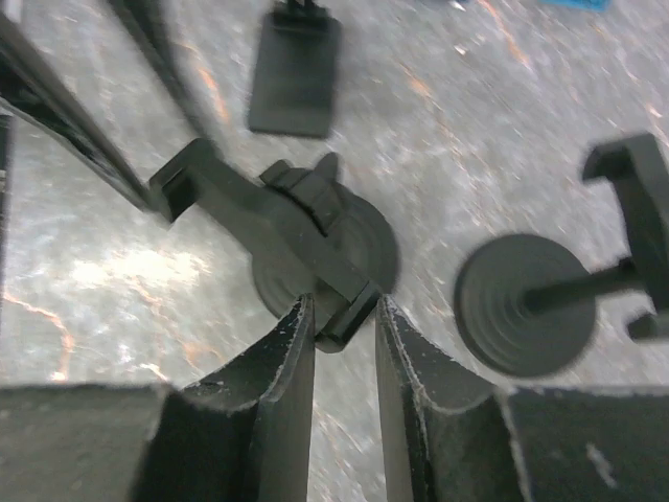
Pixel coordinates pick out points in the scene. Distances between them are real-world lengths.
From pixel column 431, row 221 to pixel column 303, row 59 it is 18 centimetres.
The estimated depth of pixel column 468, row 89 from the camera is 39 centimetres.
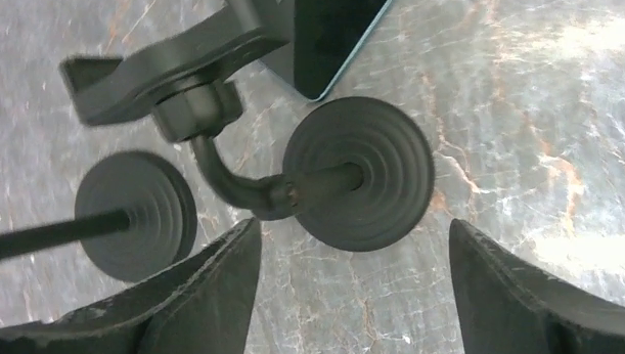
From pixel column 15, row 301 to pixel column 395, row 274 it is 37 centimetres.
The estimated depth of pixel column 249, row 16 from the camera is 13 centimetres.
